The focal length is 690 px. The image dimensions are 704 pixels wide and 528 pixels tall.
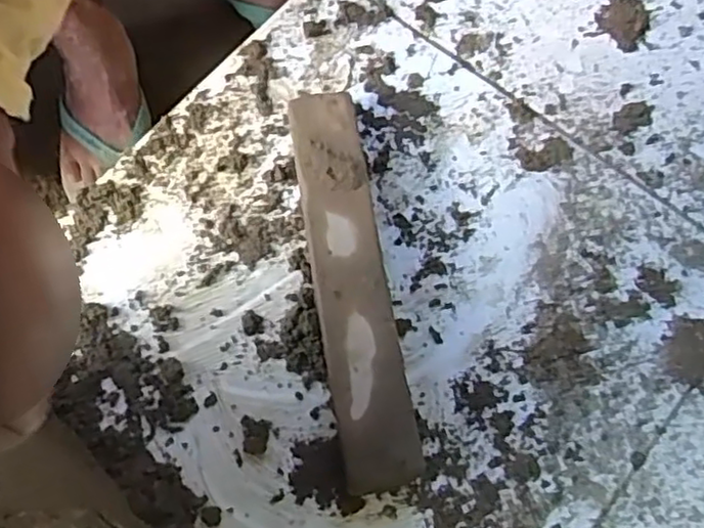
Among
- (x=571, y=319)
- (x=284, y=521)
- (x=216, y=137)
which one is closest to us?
(x=284, y=521)

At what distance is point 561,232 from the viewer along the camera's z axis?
1.944 feet

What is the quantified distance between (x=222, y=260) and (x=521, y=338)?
25.7 cm

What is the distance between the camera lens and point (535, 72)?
65.1cm

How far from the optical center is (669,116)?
637mm

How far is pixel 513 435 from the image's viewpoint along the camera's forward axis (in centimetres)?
53.5

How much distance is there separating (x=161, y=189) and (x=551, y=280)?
0.34 meters

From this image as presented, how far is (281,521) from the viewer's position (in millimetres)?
514

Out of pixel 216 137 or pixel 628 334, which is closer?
pixel 628 334

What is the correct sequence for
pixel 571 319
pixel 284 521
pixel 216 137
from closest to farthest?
pixel 284 521 → pixel 571 319 → pixel 216 137

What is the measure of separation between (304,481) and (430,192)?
265 millimetres

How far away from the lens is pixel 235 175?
613mm

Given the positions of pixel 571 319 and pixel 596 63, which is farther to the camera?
pixel 596 63

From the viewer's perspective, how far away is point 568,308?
57.1 centimetres

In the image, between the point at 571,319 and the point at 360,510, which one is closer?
the point at 360,510

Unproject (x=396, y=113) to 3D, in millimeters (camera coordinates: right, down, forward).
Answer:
(41, -138, 635)

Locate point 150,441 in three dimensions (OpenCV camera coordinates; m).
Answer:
(-0.157, 0.139, 0.533)

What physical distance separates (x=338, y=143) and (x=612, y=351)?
283 mm

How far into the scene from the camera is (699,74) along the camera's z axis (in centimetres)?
65.0

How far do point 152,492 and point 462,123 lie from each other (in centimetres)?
40.8

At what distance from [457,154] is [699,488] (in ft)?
1.10

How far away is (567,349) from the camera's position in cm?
55.7

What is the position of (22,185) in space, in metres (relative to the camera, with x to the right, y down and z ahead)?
(-0.106, -0.025, 0.224)
